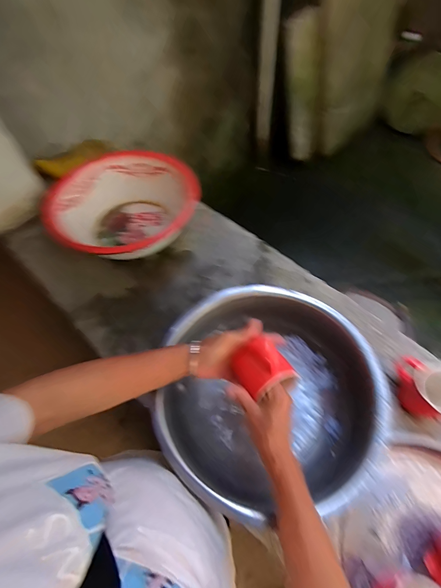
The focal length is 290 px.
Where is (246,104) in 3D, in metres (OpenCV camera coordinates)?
(0.131, -0.942, 1.463)

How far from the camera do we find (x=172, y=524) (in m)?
0.318

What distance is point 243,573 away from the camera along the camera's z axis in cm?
102.9

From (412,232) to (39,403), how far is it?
7.326 ft

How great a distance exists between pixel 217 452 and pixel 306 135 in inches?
79.51

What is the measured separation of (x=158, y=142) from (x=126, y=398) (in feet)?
3.671

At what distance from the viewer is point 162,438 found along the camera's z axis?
42.4 centimetres

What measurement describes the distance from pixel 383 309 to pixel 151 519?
1171mm

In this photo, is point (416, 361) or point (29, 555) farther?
point (416, 361)

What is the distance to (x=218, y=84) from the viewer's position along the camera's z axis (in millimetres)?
1278

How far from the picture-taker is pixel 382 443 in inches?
16.27

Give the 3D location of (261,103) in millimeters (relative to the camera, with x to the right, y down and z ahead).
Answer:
(242, -1138, 1754)

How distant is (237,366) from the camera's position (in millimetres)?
482

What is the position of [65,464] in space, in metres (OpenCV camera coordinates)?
(-0.143, 0.158, 0.273)

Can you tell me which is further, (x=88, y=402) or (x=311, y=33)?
(x=311, y=33)

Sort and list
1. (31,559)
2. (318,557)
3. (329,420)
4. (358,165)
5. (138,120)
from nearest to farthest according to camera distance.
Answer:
(31,559), (318,557), (329,420), (138,120), (358,165)

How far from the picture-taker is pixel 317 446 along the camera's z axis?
1.652 feet

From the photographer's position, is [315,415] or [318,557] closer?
[318,557]

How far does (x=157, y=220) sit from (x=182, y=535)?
71.9 cm

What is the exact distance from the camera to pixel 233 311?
1.864ft

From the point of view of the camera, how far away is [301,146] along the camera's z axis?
196.0 cm

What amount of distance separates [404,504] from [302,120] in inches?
79.21

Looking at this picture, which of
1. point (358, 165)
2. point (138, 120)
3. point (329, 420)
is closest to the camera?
point (329, 420)
